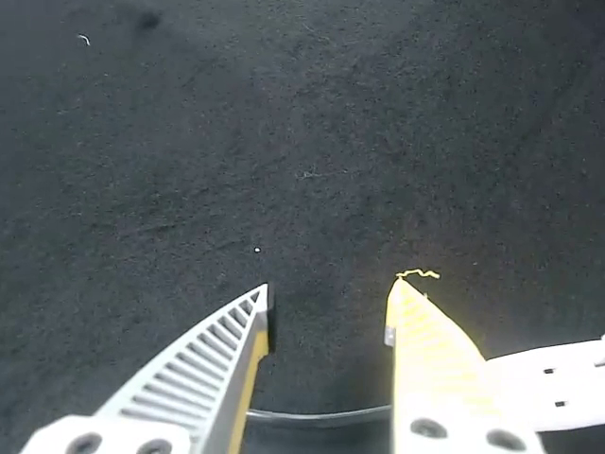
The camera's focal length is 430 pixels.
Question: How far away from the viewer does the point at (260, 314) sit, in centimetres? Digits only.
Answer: 11.3

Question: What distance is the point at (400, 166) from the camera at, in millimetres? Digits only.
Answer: 230

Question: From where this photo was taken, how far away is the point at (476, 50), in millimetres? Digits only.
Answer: 271

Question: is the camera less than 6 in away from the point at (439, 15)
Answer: No.

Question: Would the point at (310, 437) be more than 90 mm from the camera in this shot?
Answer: Yes.

